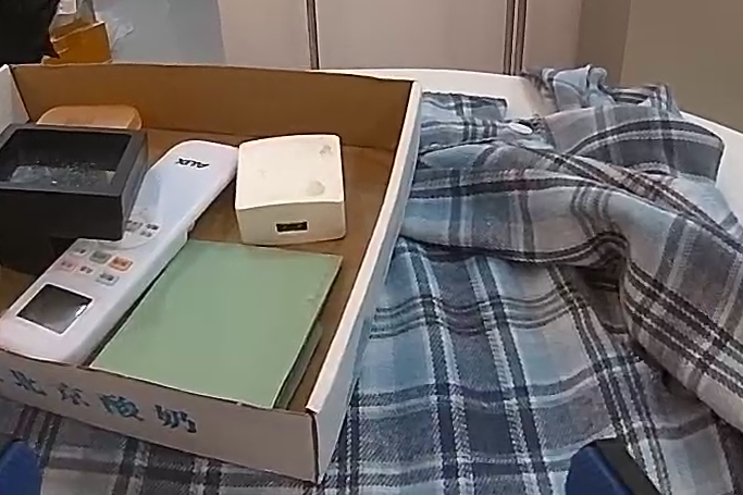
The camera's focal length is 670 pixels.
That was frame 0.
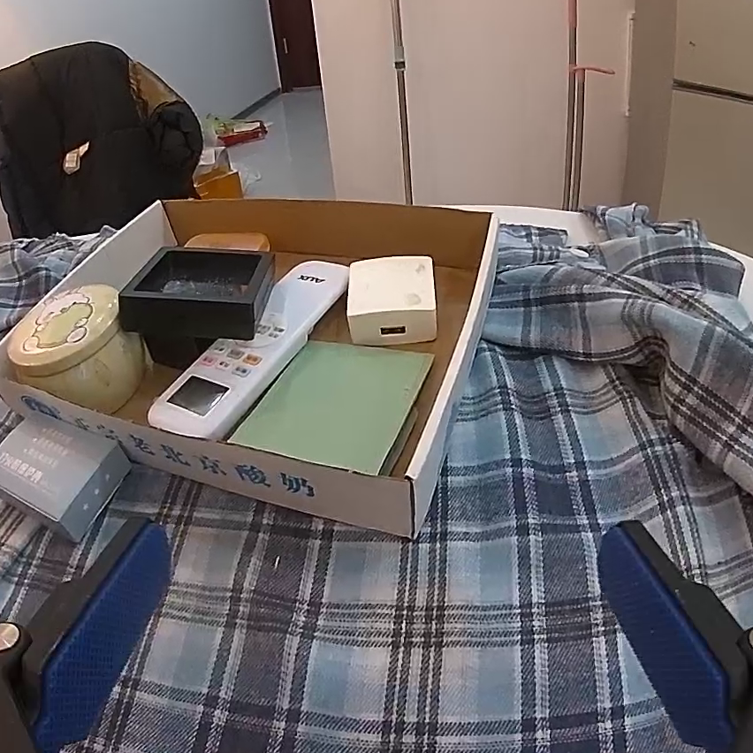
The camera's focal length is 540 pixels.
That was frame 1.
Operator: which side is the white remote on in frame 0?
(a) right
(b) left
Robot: (b) left
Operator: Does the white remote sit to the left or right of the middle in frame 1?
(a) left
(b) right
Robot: (a) left
